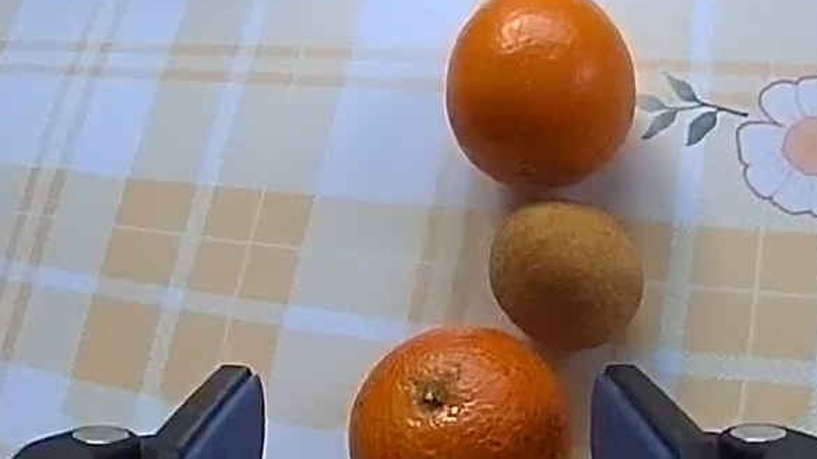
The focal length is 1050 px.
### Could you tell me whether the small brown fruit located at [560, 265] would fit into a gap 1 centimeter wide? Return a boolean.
false

